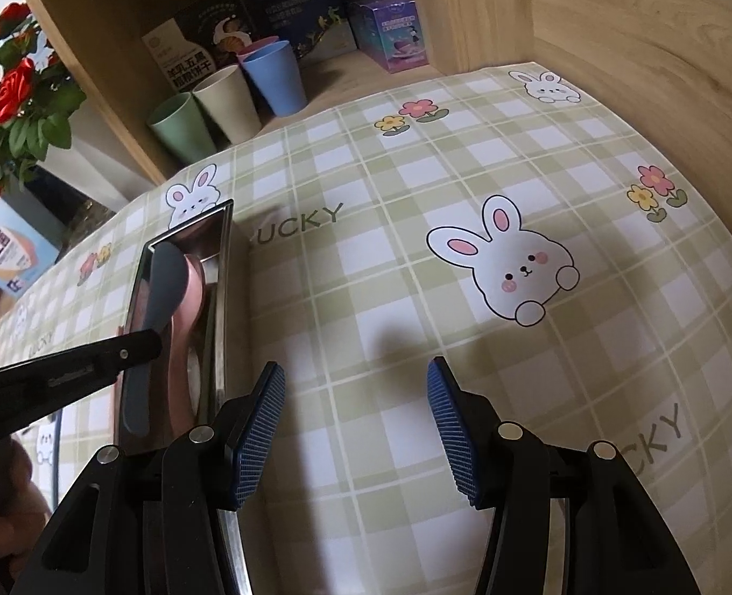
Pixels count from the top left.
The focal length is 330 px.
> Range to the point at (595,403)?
14.0 centimetres
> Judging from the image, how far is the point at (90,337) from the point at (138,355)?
21.7 centimetres
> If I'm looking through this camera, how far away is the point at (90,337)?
26.3 centimetres
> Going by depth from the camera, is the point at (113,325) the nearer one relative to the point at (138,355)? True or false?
false
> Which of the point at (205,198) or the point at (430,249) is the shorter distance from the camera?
the point at (430,249)
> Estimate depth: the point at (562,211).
20.4 centimetres
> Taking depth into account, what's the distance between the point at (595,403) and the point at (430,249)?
14.0 centimetres
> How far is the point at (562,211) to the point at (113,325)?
40.6 centimetres
